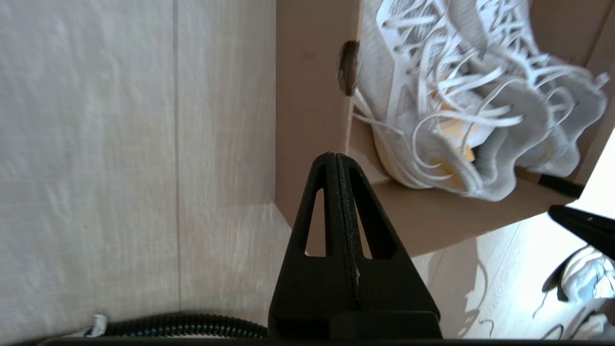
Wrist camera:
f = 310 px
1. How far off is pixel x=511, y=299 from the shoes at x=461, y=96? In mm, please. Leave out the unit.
655
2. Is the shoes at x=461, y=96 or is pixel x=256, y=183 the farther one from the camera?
pixel x=256, y=183
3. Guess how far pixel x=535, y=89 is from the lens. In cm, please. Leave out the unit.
24.1
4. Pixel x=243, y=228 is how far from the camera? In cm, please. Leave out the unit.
31.6
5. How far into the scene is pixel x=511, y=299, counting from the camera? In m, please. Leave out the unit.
0.696
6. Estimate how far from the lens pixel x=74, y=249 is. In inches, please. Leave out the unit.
9.9
